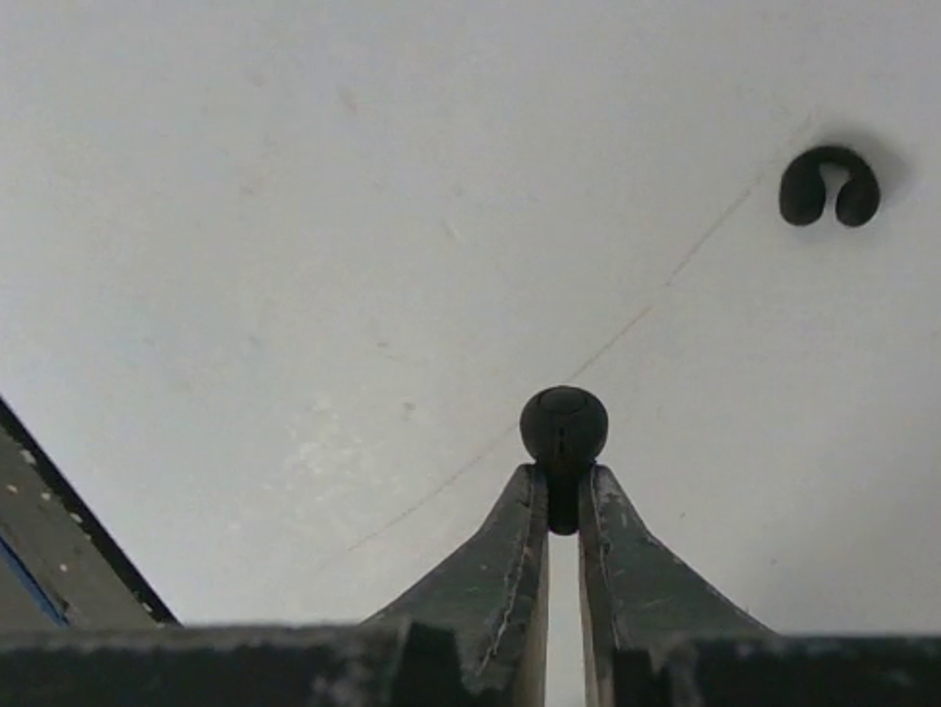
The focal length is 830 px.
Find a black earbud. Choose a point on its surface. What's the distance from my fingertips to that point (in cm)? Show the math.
Where the fingertips would meet: pixel (566, 480), depth ≈ 14.9 cm
Black earbud: pixel (803, 193), depth ≈ 22.7 cm
Ahead = object depth − fingertip depth = 22.7 − 14.9 = 7.8 cm
Right of the fingertips ≈ 6.5 cm
Down from the fingertips ≈ -7.0 cm
Total distance = √(ahead² + right² + down²) = √(7.8² + 6.5² + (-7.0)²) = 12.3 cm
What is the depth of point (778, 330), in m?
0.251
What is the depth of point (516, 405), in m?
0.291
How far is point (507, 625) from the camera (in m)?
0.078
